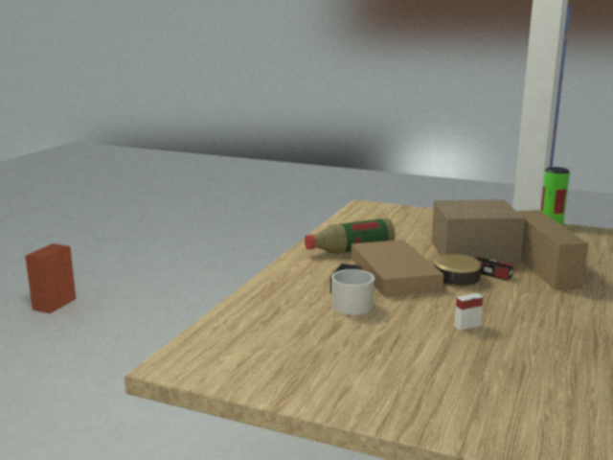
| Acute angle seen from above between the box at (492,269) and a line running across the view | 38 degrees |
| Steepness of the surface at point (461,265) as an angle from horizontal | 2 degrees |
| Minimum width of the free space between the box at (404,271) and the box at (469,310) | 129 mm |
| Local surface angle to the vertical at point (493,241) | 0 degrees |
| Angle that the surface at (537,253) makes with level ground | 90 degrees |
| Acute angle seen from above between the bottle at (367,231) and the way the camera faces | 68 degrees |
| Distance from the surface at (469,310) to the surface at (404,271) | 179 mm |
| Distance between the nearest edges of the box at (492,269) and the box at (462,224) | 23 mm |
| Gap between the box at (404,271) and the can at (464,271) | 6 mm |
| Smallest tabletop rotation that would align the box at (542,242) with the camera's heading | 6 degrees |
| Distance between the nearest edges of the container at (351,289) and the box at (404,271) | 33 mm |
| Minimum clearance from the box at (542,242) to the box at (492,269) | 50 mm |
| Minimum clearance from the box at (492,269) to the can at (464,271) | 6 mm |
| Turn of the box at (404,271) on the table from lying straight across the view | 76 degrees |
